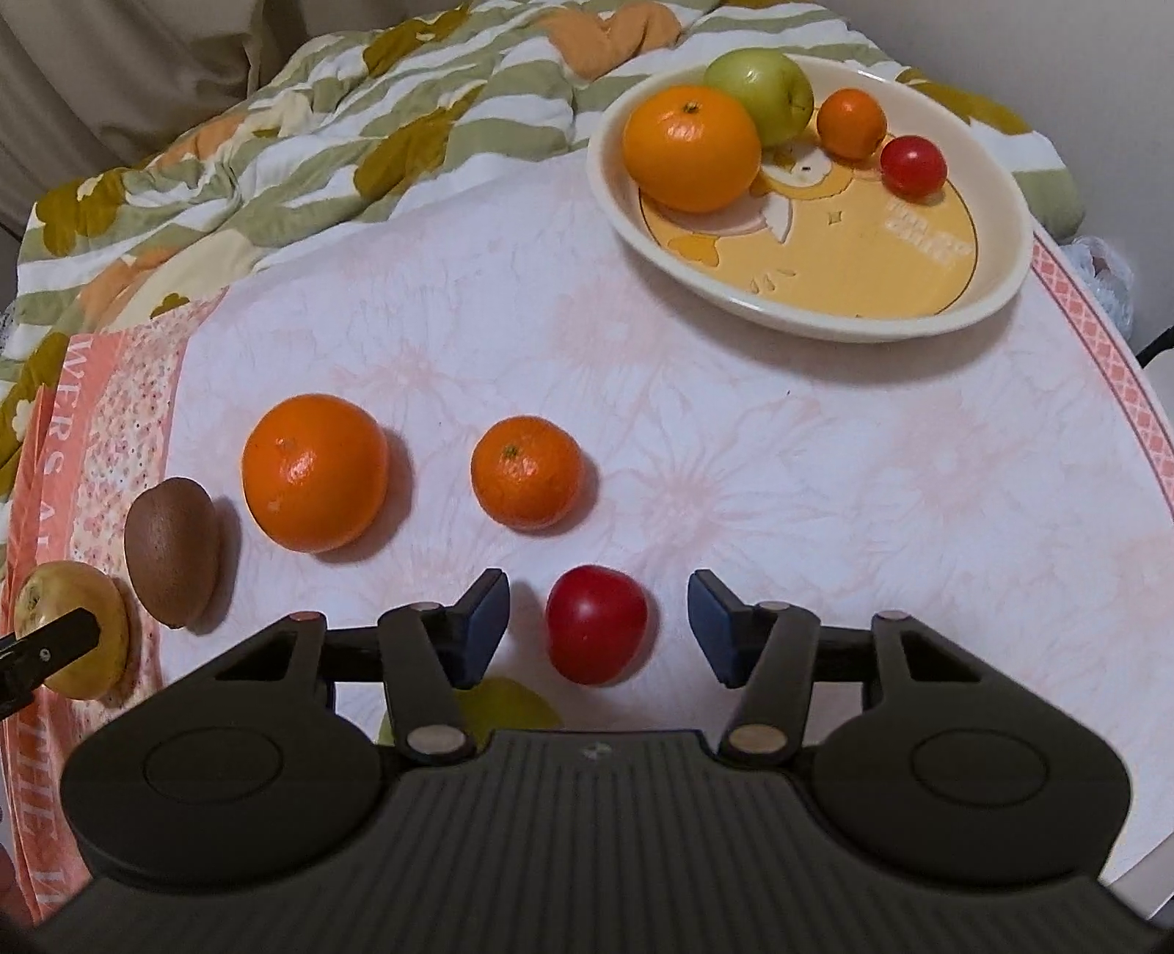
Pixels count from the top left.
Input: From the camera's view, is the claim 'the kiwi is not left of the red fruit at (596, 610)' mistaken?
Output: yes
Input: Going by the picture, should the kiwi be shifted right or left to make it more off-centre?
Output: left
